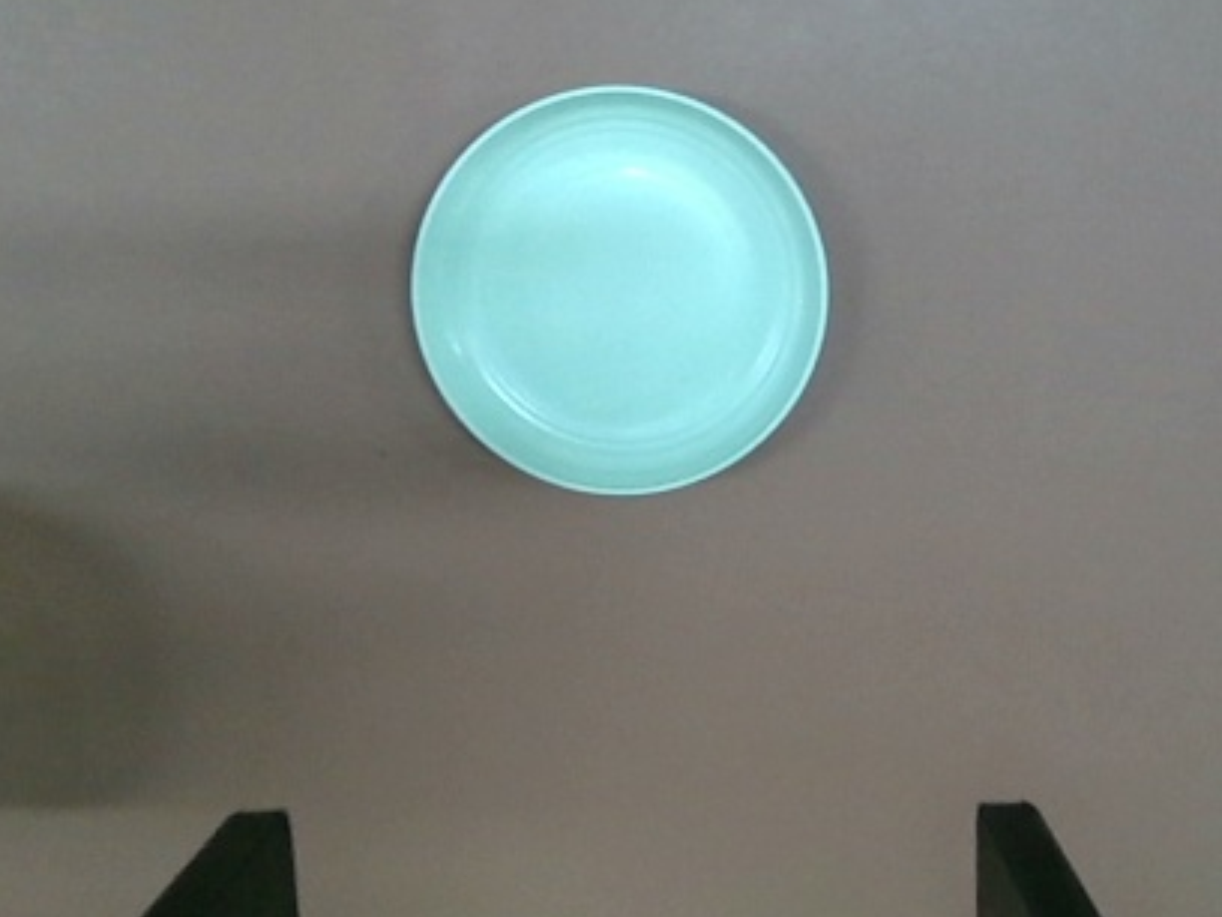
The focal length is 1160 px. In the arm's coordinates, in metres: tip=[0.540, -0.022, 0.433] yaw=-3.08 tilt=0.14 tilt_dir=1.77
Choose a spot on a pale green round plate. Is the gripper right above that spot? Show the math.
Pale green round plate: pixel (621, 286)
Where the gripper would land: (685, 273)
Gap right in the picture ~ -0.031 m
Gap up in the picture ~ -0.006 m
Picture right, in the arm's axes = (cos(yaw), sin(yaw)) = (cos(-3.08), sin(-3.08)) = (-0.998, -0.062)
Picture up, in the arm's axes = (-sin(yaw), cos(yaw)) = (0.062, -0.998)
Move = gap right * picture right + gap up * picture up = -0.031 * (-0.998, -0.062) + (-0.006) * (0.062, -0.998) = (0.031, 0.008) m
New position = tip + move = (0.540, -0.022) + (0.031, 0.008) = (0.571, -0.014) m
Length of the move = sqrt(0.031**2 + 0.008**2) = 0.032 m
Lined up (within 0.02 m)? 0.032 >= 0.02, so no
